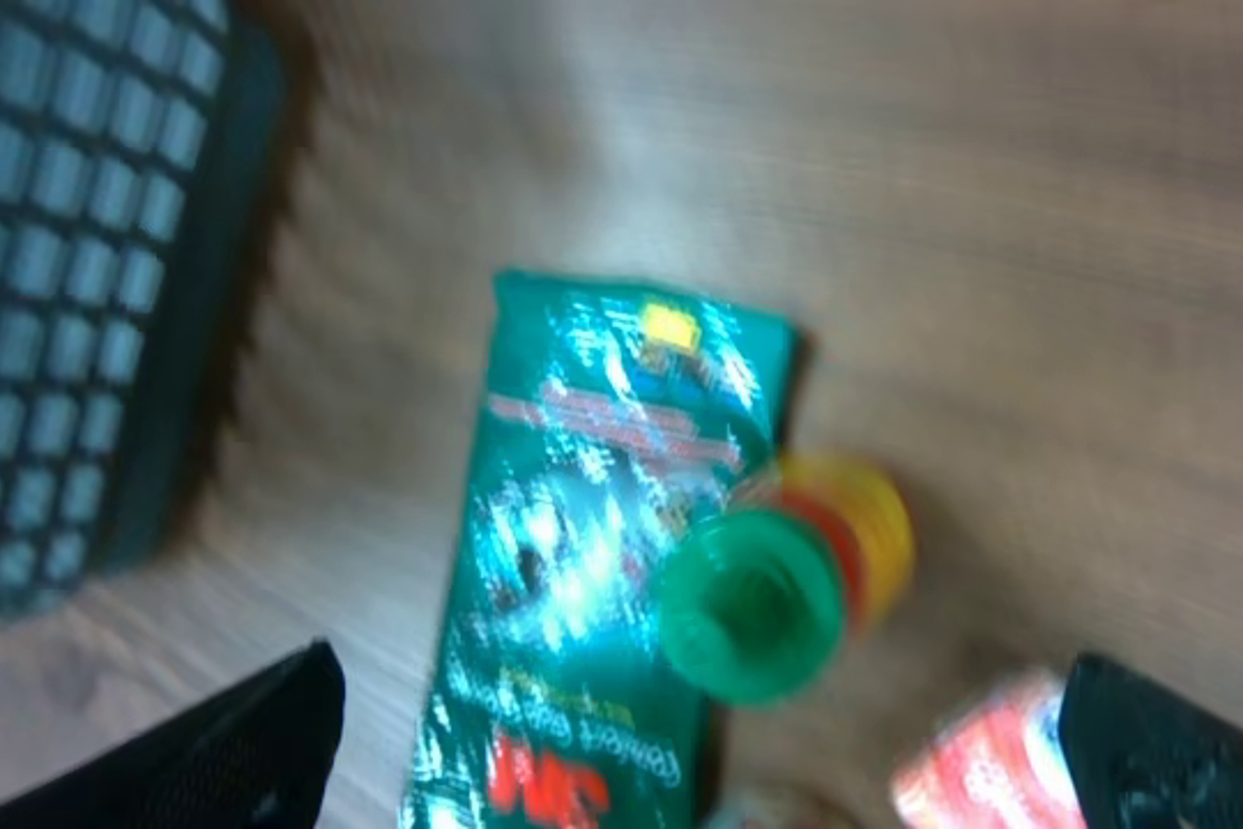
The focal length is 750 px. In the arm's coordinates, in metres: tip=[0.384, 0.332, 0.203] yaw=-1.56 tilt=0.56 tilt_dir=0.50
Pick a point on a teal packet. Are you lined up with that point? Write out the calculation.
Teal packet: pixel (641, 371)
Where the gripper would land: (796, 590)
Offset right in the image ≈ -0.083 m
Offset up in the image ≈ 0.065 m
Image right, in the arm's axes = (cos(yaw), sin(yaw)) = (cos(-1.56), sin(-1.56)) = (0.011, -1.000)
Image up, in the arm's axes = (-sin(yaw), cos(yaw)) = (1.000, 0.011)
Move = offset right · image right + offset up · image up = -0.083 · (0.011, -1.000) + 0.065 · (1.000, 0.011) = (0.064, 0.084) m
New position = tip + move = (0.384, 0.332) + (0.064, 0.084) = (0.448, 0.416) m
Distance to move = √(0.064² + 0.084²) = 0.106 m
Lined up (within 0.02 m)? 0.106 ≥ 0.02, so no
